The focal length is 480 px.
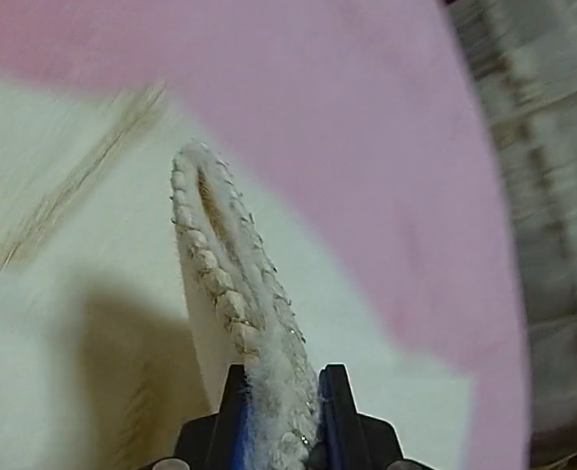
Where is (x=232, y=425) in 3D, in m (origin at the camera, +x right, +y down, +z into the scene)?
(-0.011, 0.038, 0.089)

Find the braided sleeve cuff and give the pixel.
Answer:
(231, 270)

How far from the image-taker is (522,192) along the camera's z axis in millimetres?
985

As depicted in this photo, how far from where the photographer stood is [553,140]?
0.974 m

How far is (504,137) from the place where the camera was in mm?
1070

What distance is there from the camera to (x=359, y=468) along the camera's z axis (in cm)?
8.0

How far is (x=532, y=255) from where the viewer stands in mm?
919

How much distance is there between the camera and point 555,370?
2.627 ft

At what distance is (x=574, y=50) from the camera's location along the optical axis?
1.046 meters

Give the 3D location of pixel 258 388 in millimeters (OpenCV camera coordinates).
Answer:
(-7, 35, 104)

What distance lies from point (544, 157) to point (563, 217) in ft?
0.528

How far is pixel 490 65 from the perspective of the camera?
1.206 metres
